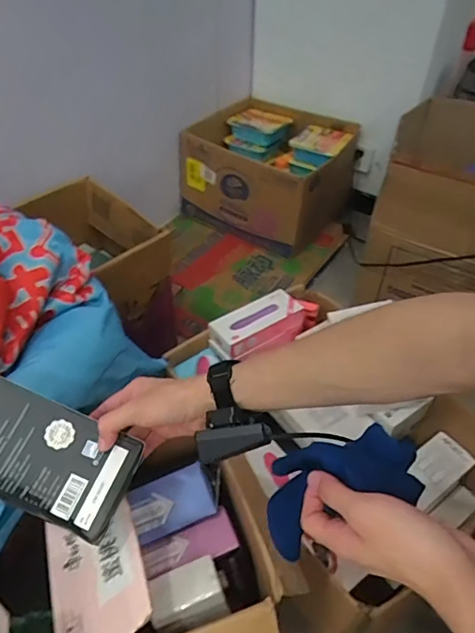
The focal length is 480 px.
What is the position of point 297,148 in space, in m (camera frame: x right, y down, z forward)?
(0.175, -0.491, 1.387)

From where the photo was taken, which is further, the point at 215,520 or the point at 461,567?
the point at 215,520

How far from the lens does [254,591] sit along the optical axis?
614 millimetres

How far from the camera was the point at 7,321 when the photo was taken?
644mm

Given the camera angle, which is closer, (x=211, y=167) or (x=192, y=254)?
(x=211, y=167)

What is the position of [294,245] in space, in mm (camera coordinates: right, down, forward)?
(165, -208, 1390)

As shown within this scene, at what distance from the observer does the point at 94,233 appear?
113.0 centimetres

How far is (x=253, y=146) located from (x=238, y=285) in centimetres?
52.2

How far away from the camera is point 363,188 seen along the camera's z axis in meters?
1.536

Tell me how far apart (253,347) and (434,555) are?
1.951 feet

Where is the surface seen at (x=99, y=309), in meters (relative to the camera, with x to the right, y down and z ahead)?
(-0.205, -0.010, 0.708)

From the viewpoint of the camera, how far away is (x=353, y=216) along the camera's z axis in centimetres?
148.1

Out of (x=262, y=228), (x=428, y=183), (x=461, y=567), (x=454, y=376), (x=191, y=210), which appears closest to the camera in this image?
(x=461, y=567)

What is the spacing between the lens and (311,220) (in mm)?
1336

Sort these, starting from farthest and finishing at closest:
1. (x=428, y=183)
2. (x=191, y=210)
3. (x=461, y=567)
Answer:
(x=191, y=210) → (x=428, y=183) → (x=461, y=567)

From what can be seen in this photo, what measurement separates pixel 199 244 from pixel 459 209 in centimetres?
78.4

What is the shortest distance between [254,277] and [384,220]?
1.351 ft

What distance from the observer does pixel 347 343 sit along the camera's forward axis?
38.9 cm

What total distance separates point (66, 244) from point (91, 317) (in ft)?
0.434

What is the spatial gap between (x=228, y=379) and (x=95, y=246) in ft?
2.658

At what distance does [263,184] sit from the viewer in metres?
1.265

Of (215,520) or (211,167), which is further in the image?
(211,167)

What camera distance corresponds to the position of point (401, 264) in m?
1.069
